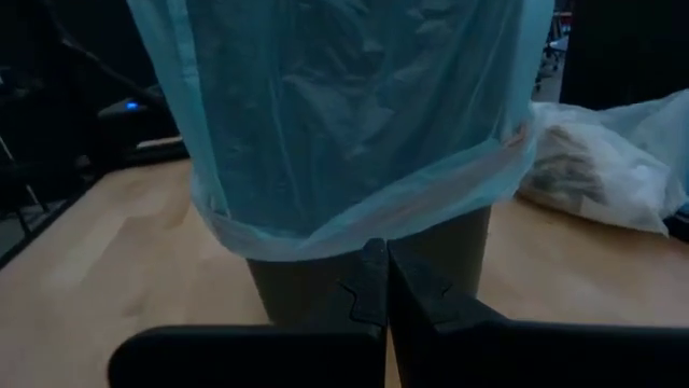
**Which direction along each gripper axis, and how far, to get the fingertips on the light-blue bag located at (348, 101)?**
0.011 m to the left, then 0.037 m up, then 0.098 m forward

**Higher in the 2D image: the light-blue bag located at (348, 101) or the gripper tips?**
the light-blue bag located at (348, 101)

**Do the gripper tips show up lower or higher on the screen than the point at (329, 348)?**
higher

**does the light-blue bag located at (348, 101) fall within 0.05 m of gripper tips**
no

